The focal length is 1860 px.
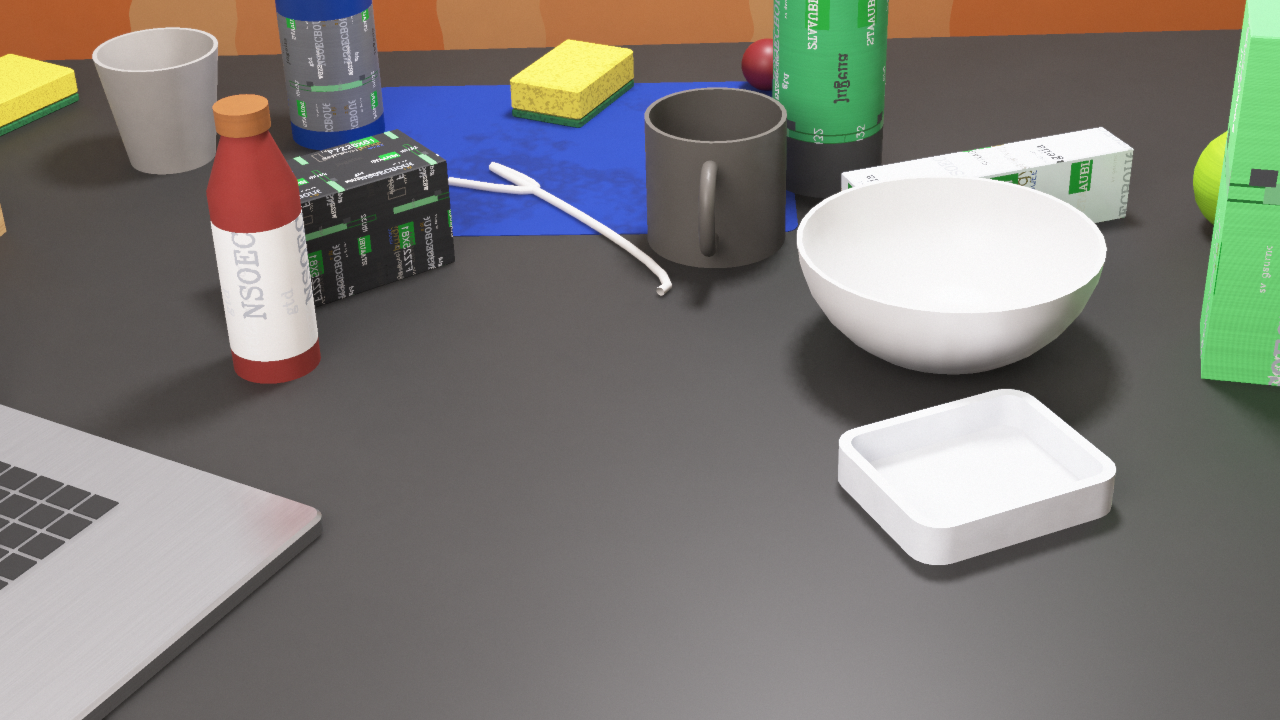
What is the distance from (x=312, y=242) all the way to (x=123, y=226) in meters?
0.20

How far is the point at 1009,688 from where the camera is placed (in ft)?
2.72

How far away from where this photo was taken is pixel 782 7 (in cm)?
122.0

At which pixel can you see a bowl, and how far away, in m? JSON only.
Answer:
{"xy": [949, 268], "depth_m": 1.140}

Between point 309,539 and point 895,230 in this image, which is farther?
point 895,230

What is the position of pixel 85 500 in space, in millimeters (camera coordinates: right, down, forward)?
(-284, 72, 955)

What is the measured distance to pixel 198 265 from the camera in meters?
1.21

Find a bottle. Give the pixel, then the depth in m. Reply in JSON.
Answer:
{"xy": [260, 247], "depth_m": 1.031}

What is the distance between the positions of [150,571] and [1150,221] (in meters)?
0.69

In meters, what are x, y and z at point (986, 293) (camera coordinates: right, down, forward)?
(0.210, -0.040, 1.127)

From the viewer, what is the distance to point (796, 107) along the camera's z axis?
4.080 feet

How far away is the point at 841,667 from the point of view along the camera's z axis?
2.769 ft

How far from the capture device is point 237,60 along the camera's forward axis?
4.999 feet

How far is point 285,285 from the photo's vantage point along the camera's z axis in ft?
3.44

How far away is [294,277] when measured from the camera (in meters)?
1.05

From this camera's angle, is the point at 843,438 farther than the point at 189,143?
No

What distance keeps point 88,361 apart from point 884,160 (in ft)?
1.85

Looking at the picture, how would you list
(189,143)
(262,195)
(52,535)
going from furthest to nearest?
(189,143) → (262,195) → (52,535)

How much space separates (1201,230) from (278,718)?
0.70m
